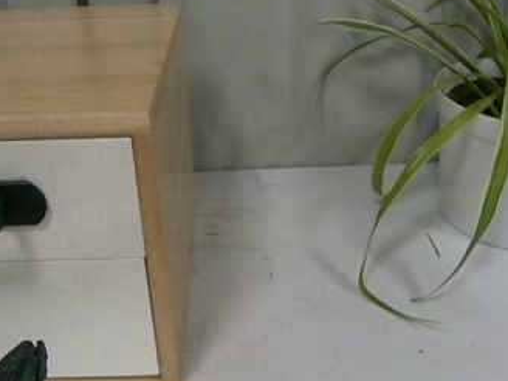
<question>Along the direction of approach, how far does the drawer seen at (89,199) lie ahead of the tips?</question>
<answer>22.5 cm</answer>
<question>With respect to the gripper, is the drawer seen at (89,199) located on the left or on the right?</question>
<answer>left</answer>
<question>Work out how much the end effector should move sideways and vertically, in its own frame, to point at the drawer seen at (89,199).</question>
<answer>left by 8.2 cm / down by 10.0 cm</answer>
